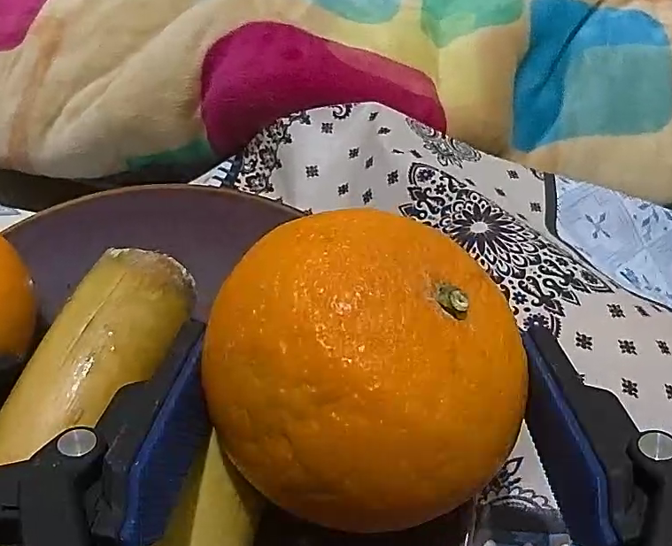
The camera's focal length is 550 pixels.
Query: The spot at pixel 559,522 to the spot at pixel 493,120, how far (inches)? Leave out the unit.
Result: 10.2
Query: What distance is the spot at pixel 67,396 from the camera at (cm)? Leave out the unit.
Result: 11.9
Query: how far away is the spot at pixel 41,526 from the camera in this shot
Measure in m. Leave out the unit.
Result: 0.061
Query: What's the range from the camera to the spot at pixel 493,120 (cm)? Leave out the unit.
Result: 32.5
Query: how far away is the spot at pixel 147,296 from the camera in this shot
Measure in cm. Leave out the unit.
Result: 13.9
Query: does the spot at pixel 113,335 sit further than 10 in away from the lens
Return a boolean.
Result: false
